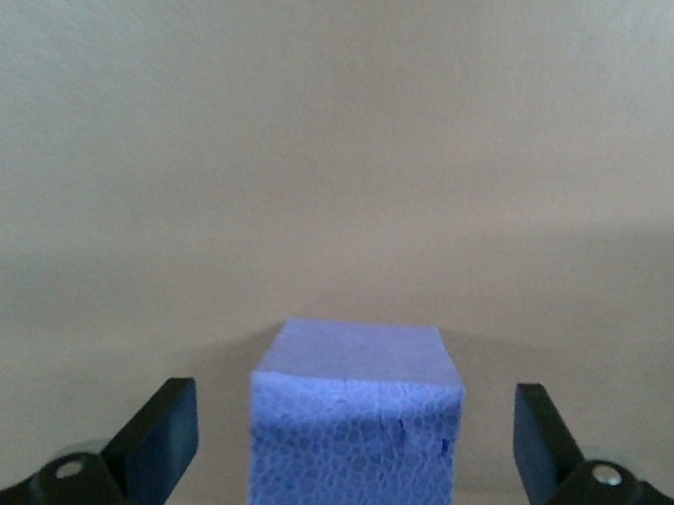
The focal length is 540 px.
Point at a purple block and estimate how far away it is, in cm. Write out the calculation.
Location: (356, 402)
Edge pixels: (253, 425), (457, 435)
Size in the image = sqrt((457 - 253)^2 + (435 - 425)^2) = 204 px
Physical size: about 5.7 cm
Distance = focal length * physical size / size in the image = 540 * 5.7 / 204 = 15.1 cm
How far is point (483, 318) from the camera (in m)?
0.21
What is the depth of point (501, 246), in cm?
21.0
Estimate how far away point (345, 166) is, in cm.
20.3
